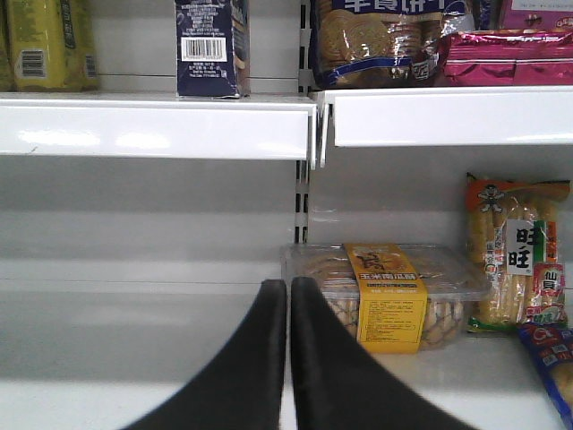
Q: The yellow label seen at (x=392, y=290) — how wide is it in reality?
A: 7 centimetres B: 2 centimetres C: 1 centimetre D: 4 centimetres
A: A
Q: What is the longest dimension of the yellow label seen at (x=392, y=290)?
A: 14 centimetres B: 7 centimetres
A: A
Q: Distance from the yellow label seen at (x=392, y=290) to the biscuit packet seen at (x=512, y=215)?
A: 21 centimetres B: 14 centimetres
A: A
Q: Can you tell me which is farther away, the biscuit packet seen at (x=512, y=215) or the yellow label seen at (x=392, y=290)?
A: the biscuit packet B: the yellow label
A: A
